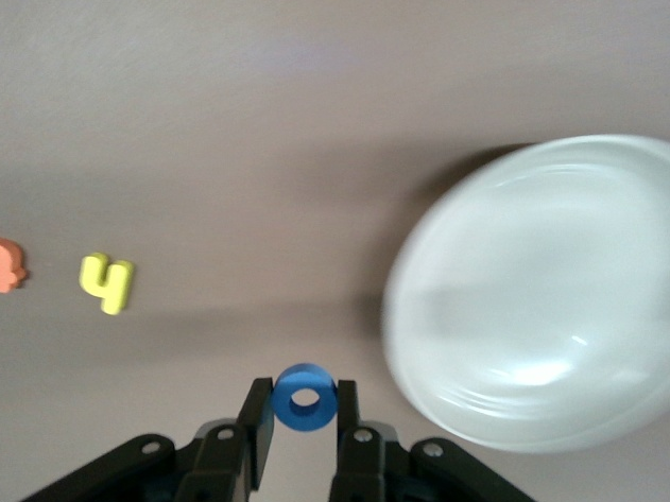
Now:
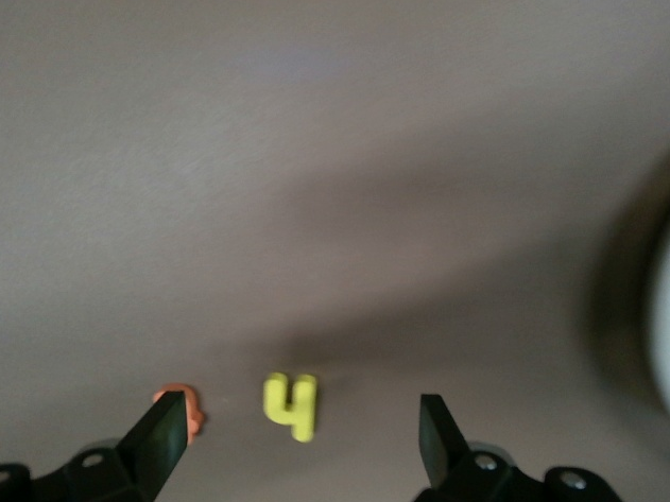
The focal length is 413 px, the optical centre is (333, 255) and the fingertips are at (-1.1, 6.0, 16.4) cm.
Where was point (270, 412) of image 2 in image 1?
[84, 283]
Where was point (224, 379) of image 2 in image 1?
[51, 245]
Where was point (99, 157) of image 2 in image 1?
out of view
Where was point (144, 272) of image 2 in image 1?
out of view
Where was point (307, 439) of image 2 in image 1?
[113, 313]
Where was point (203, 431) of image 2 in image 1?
[22, 285]
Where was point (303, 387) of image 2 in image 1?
[119, 270]
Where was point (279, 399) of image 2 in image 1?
[95, 275]
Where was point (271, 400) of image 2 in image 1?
[87, 274]
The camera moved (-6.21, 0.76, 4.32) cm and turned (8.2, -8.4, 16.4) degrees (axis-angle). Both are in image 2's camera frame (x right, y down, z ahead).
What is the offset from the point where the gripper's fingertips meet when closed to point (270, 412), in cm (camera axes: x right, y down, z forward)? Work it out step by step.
Same point in image 1: (84, 283)
Lens distortion: small
With the camera's turn undone = (84, 283) rotated by (-8.2, 8.4, -16.4) degrees = (179, 397)
Disparity in x = 179 - 270 = -91 px
Pixels from centre = 179 - 333 = -154 px
Depth = (focal length * move right - pixels from centre * move ahead) / disparity = (413 * (-6.21) - (-154) * 4.32) / (-91) = (-2564.73 - (-665.28)) / (-91) = -1899.45 / (-91) = 20.9 cm
Right of the camera = (x - centre x) * depth / focal length = (270 - 333) * 20.9 / 413 = -3.2 cm
Down from the camera = (y - centre y) * depth / focal length = (412 - 255) * 20.9 / 413 = 7.9 cm
Offset = (right, down, depth) - fingertips = (-3.2, 7.9, 20.9) - (-1.1, 6.0, 16.4) = (-2.1, 1.9, 4.5) cm
Between the fingers? no
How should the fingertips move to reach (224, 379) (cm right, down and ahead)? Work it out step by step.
Same point in image 1: (51, 245)
Lens distortion: small
With the camera's turn undone = (51, 245) rotated by (-8.2, 8.4, -16.4) degrees = (143, 369)
Disparity in x = 143 - 224 = -81 px
Pixels from centre = 143 - 333 = -190 px
Depth = (focal length * move right - pixels from centre * move ahead) / disparity = (413 * (-6.21) - (-190) * 4.32) / (-81) = (-2564.73 - (-820.8)) / (-81) = -1743.93 / (-81) = 21.5 cm
Right of the camera = (x - centre x) * depth / focal length = (224 - 333) * 21.5 / 413 = -5.7 cm
Down from the camera = (y - centre y) * depth / focal length = (379 - 255) * 21.5 / 413 = 6.5 cm
Offset = (right, down, depth) - fingertips = (-5.7, 6.5, 21.5) - (-1.1, 6.0, 16.4) = (-4.6, 0.5, 5.1) cm
Between the fingers? no
